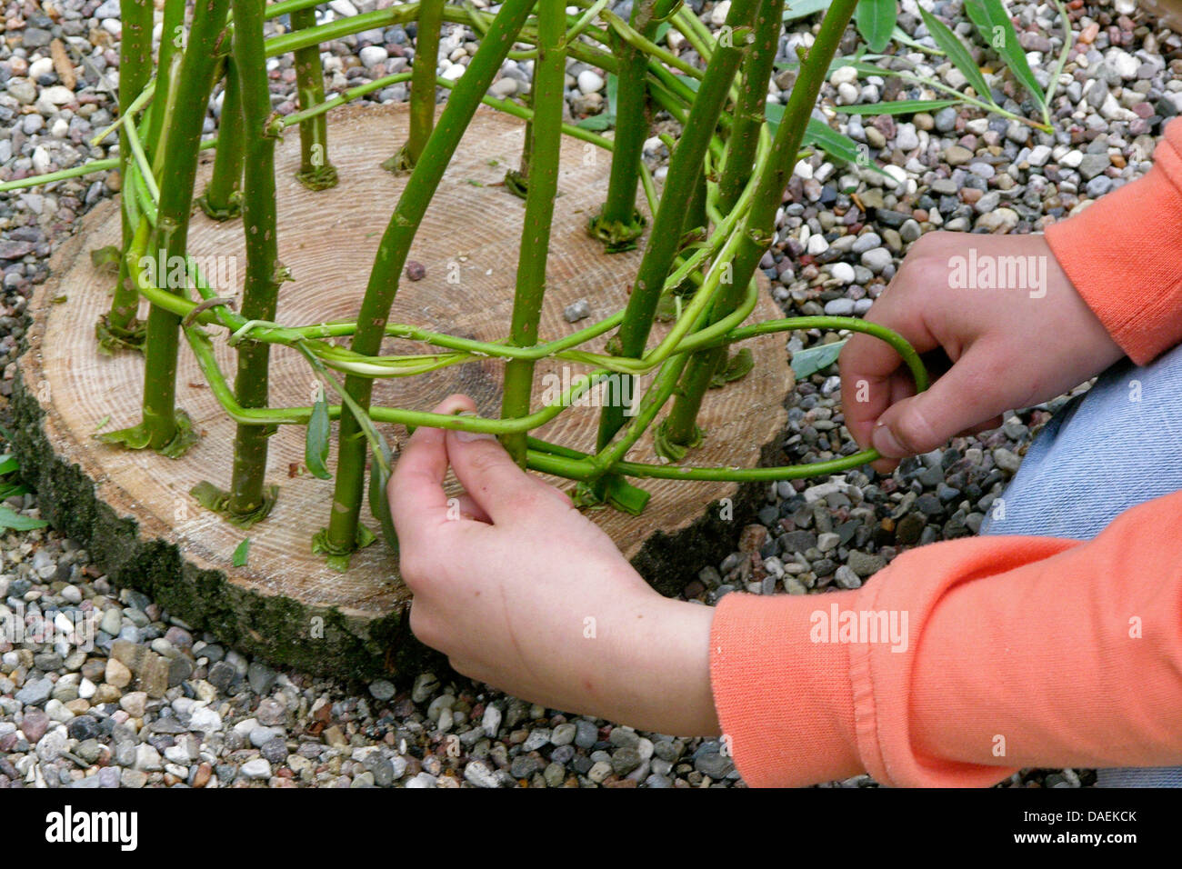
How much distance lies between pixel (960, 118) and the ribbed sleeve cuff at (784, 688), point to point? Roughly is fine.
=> 0.58 meters
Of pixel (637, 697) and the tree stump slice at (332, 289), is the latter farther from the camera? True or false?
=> true
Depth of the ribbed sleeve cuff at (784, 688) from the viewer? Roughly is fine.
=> 0.76 meters
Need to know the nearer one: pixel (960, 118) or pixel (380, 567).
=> pixel (380, 567)
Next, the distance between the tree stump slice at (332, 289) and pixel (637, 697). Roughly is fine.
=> 0.33 meters
